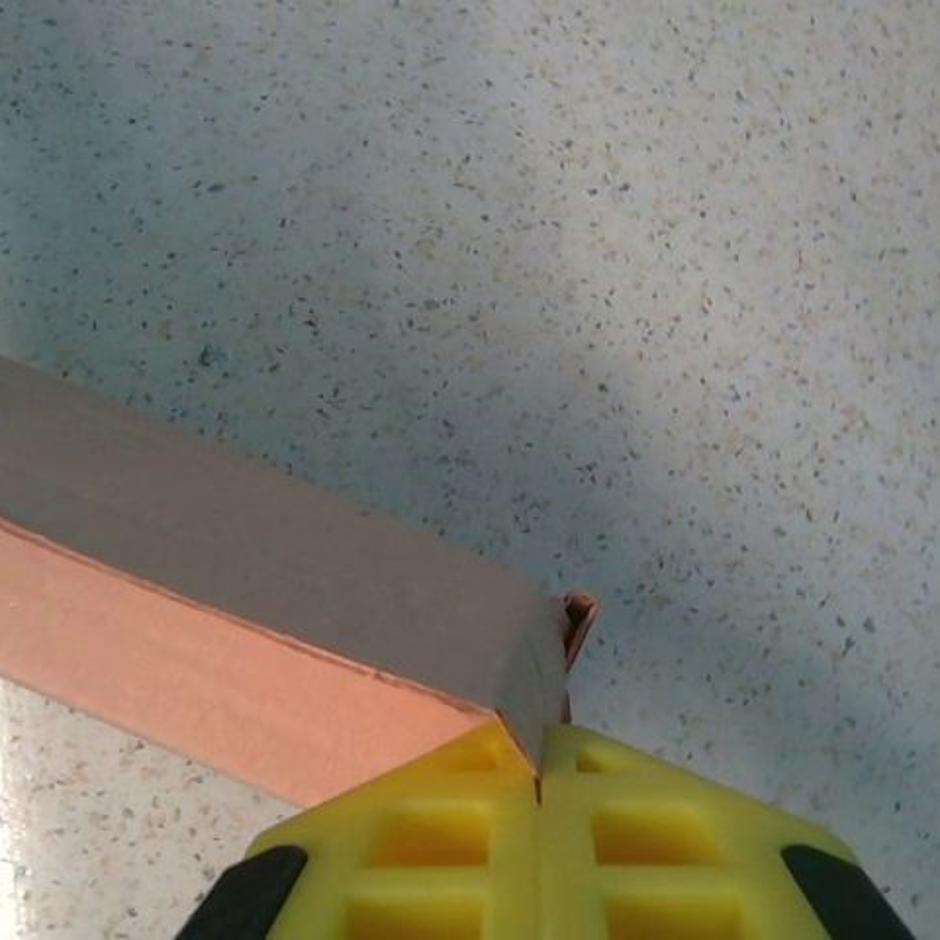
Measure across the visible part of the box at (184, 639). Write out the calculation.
Actual size ≈ 4.0 cm
Edge pixels: (145, 735), (256, 463)
Size in the image = sqrt((256 - 145)^2 + (735 - 463)^2) = 294 px
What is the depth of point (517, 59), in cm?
29.0
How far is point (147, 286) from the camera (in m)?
0.246
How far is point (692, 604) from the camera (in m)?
0.230
